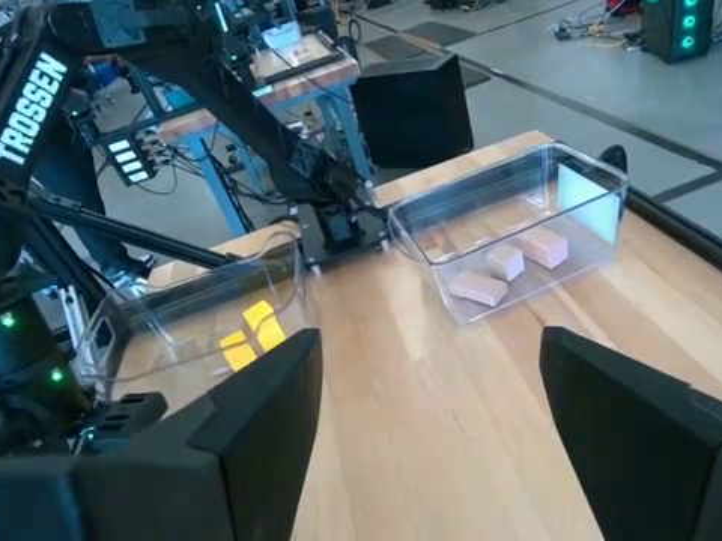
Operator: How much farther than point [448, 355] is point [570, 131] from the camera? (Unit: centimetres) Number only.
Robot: 209.9
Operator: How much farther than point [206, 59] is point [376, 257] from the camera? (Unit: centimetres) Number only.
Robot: 19.9
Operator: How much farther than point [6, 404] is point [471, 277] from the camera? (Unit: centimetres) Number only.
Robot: 18.9
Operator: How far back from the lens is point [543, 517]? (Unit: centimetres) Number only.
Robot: 34.8
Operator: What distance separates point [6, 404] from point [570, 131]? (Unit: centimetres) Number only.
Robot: 279.0
